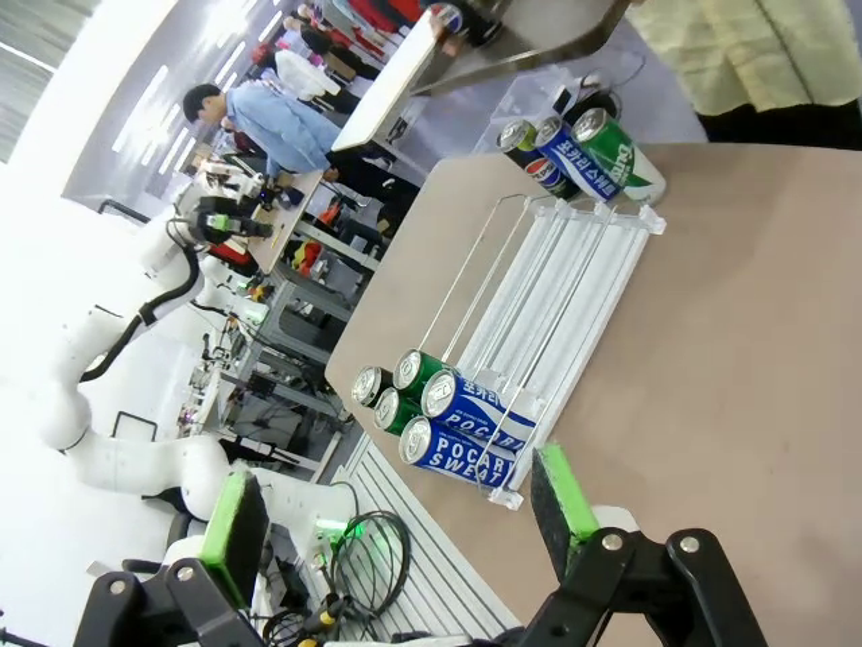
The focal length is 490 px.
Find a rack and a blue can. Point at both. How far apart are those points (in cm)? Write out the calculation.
Rack: at (536, 330), depth ≈ 62.2 cm
Blue can: at (455, 403), depth ≈ 48.4 cm
Gap across the image ≈ 13.4 cm
Depth gap = 62.2 − 48.4 = 13.8 cm
Straight-line distance = √(gap across the image² + depth gap²) = √(13.4² + 13.8²) = 19.2 cm
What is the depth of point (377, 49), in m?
4.678
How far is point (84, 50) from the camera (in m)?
2.984
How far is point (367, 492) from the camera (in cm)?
104.6
